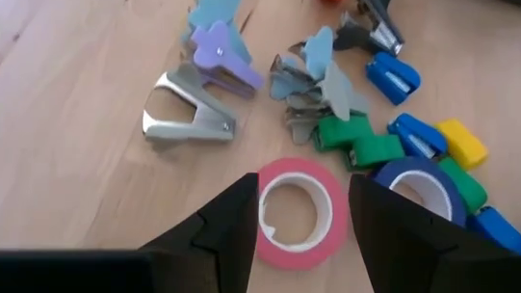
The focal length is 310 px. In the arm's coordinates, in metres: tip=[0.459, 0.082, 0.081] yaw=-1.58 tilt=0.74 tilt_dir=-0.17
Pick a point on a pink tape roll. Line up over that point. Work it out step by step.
Pink tape roll: pixel (298, 253)
Spot straight below the gripper: (275, 218)
Offset right in the picture ≈ 0.009 m
Offset up in the picture ≈ -0.020 m
Picture right, in the arm's axes = (cos(yaw), sin(yaw)) = (cos(-1.58), sin(-1.58)) = (-0.009, -1.000)
Picture up, in the arm's axes = (-sin(yaw), cos(yaw)) = (1.000, -0.009)
Move = offset right · picture right + offset up · picture up = 0.009 · (-0.009, -1.000) + (-0.020) · (1.000, -0.009) = (-0.020, -0.009) m
Target = tip + move = (0.459, 0.082) + (-0.020, -0.009) = (0.439, 0.073) m
Distance to move = √((-0.020)² + (-0.009)²) = 0.022 m
Already lined up (within 0.02 m)? 0.022 ≥ 0.02, so no
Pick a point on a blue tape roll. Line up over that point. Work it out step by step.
Blue tape roll: pixel (425, 186)
Spot straight below the gripper: (275, 218)
Offset right in the picture ≈ 0.096 m
Offset up in the picture ≈ 0.020 m
Picture right, in the arm's axes = (cos(yaw), sin(yaw)) = (cos(-1.58), sin(-1.58)) = (-0.009, -1.000)
Picture up, in the arm's axes = (-sin(yaw), cos(yaw)) = (1.000, -0.009)
Move = offset right · picture right + offset up · picture up = 0.096 · (-0.009, -1.000) + 0.020 · (1.000, -0.009) = (0.019, -0.096) m
Target = tip + move = (0.459, 0.082) + (0.019, -0.096) = (0.478, -0.014) m
Distance to move = √(0.019² + (-0.096)²) = 0.098 m
Already lined up (within 0.02 m)? 0.098 ≥ 0.02, so no
